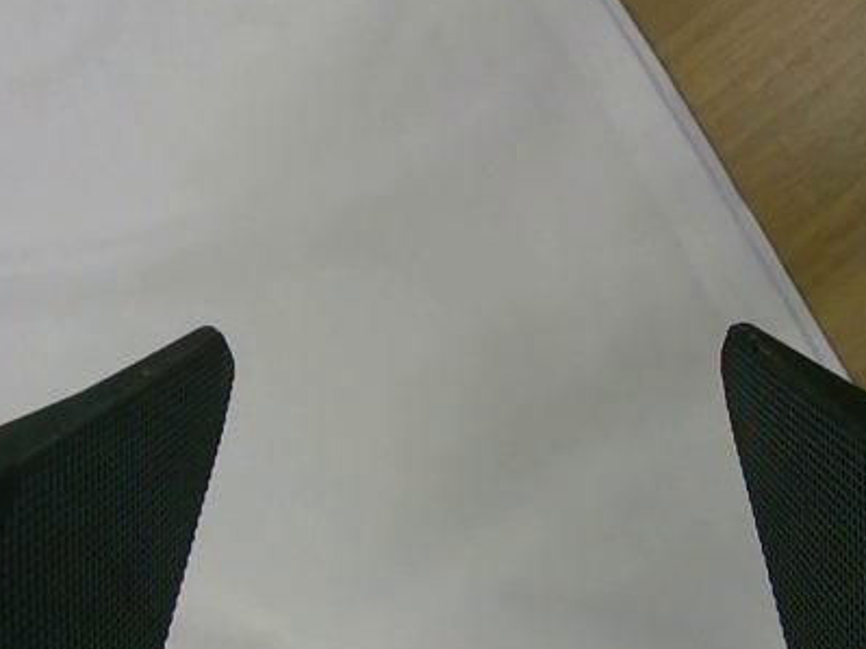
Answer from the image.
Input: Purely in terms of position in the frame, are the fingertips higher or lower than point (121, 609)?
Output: higher
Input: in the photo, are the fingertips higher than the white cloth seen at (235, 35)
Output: no
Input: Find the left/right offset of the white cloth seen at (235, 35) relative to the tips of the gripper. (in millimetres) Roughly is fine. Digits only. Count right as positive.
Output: -91
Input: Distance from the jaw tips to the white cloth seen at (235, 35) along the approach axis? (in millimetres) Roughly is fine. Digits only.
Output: 175
